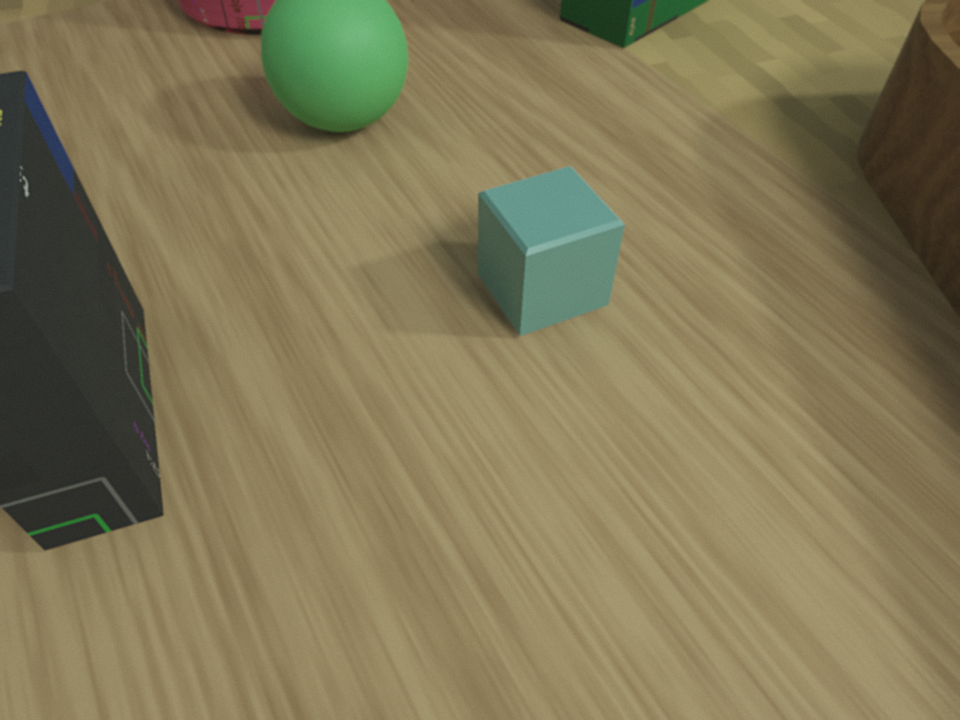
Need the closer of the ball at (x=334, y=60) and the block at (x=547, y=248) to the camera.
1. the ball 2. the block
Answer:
2
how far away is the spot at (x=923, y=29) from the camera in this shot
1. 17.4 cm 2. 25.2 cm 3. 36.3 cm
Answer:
2
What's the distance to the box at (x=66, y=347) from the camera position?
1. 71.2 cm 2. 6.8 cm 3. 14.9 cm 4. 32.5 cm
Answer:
3
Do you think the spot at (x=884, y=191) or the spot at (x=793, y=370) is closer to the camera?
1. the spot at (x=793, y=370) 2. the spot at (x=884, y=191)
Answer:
1
